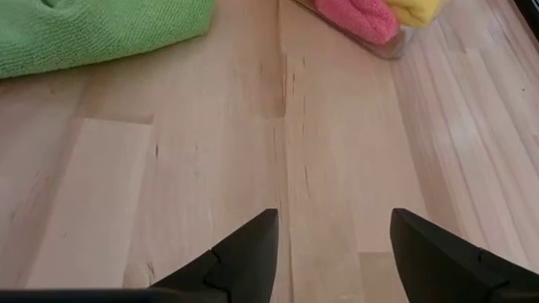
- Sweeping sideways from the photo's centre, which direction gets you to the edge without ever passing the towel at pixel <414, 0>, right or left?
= left
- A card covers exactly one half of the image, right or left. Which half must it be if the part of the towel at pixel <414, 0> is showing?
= left
